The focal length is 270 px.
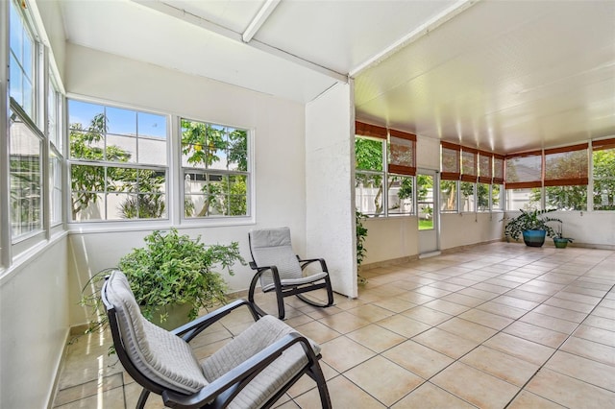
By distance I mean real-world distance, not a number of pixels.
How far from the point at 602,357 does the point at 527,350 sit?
20.1 inches

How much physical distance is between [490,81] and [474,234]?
517 cm

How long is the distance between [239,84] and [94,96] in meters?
1.61

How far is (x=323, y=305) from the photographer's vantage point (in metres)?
3.21

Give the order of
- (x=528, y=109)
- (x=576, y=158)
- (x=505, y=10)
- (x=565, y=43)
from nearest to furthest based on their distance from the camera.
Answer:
(x=505, y=10)
(x=565, y=43)
(x=528, y=109)
(x=576, y=158)

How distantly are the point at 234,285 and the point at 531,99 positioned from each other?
17.0 feet

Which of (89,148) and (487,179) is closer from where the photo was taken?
(89,148)

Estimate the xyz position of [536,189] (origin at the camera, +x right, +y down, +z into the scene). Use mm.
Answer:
(6778, -440, 7922)

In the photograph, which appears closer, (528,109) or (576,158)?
(528,109)

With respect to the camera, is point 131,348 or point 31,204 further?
point 31,204

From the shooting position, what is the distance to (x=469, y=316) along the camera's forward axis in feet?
9.44

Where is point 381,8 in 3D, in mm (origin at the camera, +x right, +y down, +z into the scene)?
(617, -1628, 2219)

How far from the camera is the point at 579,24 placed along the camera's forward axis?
7.88 feet

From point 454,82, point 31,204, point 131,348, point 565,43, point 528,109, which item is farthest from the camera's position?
point 528,109

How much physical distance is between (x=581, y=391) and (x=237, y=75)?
4.17 m

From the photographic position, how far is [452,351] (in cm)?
219

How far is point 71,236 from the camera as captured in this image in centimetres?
262

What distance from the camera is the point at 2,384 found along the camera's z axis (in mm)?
959

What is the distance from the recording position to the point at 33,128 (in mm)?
1594

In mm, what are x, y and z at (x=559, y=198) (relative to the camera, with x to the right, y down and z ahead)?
(7077, -175, 7516)

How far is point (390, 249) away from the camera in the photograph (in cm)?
540

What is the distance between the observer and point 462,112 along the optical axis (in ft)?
15.3

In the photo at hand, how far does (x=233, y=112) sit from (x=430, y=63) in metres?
2.49
